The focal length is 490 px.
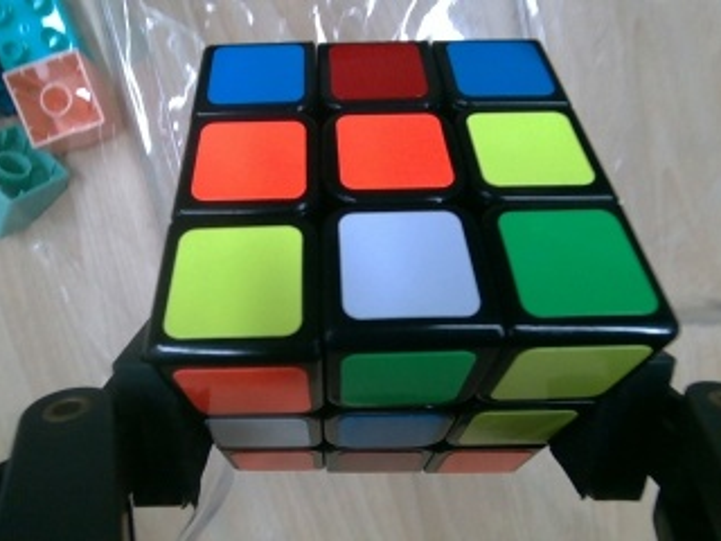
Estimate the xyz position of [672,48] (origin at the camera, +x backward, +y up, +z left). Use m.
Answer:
(-0.248, 0.108, -0.152)

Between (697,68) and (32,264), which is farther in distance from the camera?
(697,68)

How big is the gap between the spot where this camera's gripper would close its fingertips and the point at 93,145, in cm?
17.2

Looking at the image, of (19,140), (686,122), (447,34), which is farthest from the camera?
(686,122)

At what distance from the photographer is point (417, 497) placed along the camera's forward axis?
0.25 metres

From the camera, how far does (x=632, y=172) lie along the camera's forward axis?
0.823 feet

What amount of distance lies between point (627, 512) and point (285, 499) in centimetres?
18.2

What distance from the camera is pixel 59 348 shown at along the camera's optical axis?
221 millimetres

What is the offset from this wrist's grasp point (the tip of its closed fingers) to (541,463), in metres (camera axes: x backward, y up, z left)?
(-0.148, -0.094, -0.093)

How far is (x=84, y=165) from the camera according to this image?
215mm

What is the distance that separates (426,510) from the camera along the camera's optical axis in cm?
25.4

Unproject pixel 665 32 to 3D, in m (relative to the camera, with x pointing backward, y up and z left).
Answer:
(-0.247, 0.116, -0.148)

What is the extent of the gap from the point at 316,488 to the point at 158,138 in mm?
185

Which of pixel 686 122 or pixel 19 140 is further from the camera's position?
pixel 686 122

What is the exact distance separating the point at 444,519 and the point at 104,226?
0.22m

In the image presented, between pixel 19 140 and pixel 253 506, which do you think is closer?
pixel 19 140

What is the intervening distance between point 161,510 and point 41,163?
172 mm

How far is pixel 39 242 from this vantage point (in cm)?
21.5

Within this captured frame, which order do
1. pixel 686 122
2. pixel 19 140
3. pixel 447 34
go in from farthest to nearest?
1. pixel 686 122
2. pixel 447 34
3. pixel 19 140

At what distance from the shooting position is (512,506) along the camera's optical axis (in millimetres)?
260

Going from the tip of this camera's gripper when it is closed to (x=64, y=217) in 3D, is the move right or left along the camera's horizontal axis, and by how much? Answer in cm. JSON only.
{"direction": "left", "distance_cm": 13.7}

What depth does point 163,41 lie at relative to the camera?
0.21 meters

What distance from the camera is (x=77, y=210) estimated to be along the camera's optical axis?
0.710 feet

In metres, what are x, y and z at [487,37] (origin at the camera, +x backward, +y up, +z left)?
(-0.235, 0.110, -0.060)

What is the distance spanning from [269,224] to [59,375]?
8.35 inches

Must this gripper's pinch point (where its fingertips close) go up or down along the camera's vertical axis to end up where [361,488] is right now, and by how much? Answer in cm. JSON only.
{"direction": "down", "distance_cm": 10.3}

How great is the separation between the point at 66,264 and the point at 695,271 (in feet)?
1.01
